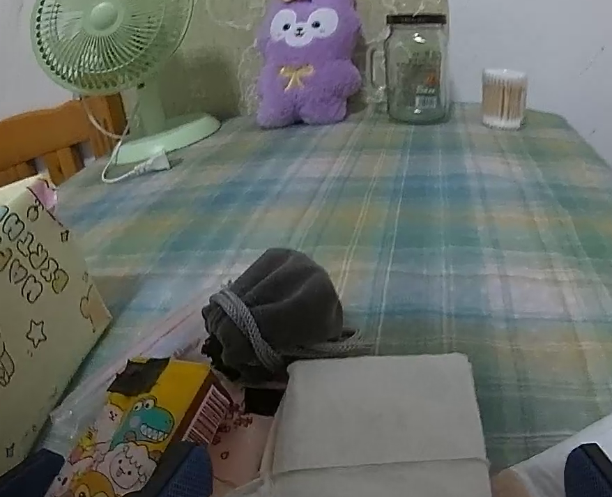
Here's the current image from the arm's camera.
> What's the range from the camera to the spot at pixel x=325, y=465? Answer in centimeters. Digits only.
11.2
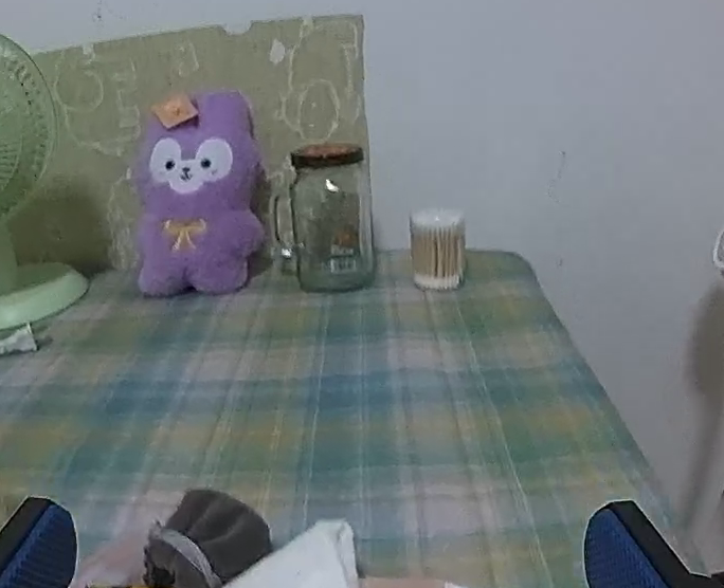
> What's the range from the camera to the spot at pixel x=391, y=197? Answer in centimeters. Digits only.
75.2
